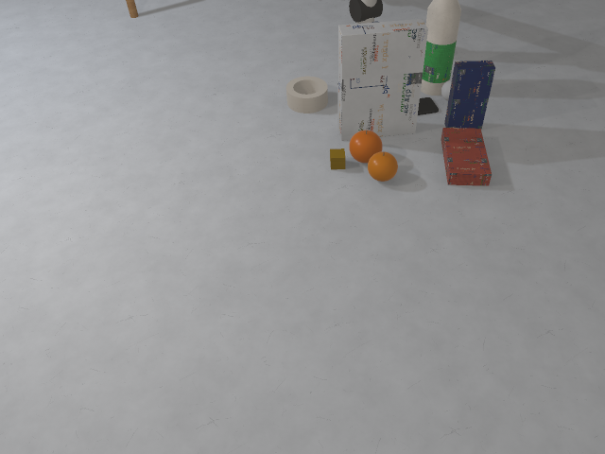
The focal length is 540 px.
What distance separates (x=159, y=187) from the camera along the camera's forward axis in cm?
129.6

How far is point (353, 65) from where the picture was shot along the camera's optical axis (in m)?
1.247

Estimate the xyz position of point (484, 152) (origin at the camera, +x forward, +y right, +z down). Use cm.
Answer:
(127.8, 44.1, -18.0)

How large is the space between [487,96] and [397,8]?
2.575 ft

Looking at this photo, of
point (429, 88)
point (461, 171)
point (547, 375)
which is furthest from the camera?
point (429, 88)

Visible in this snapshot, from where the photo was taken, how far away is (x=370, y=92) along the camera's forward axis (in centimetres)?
130.2

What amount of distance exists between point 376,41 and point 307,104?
315 mm

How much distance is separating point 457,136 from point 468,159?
0.302 feet

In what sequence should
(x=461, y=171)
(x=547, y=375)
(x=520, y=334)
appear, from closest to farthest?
1. (x=547, y=375)
2. (x=520, y=334)
3. (x=461, y=171)

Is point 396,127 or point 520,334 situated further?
point 396,127

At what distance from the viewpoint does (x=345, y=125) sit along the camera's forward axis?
4.471 feet

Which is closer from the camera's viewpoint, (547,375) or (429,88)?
(547,375)

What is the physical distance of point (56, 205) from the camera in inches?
49.90

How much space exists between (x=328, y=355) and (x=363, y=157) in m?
0.525

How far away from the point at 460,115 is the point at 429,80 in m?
0.188

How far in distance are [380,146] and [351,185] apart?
0.123 metres

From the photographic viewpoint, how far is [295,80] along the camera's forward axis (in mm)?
1522

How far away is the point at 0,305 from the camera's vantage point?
3.517ft

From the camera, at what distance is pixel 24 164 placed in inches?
54.39

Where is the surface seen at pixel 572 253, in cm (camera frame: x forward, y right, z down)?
(109.0, 56.4, 5.6)

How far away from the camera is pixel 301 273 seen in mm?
1090

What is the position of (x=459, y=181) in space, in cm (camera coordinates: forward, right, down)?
(124.6, 37.1, -10.8)
